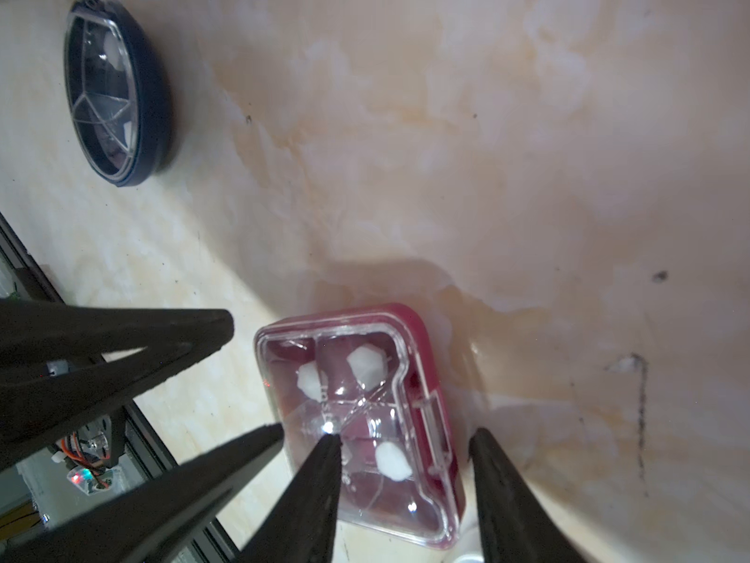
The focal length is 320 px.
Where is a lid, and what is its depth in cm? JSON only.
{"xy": [347, 368], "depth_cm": 10.4}
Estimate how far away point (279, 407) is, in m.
0.118
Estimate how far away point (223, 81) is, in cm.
12.5
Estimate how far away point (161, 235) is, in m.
0.170
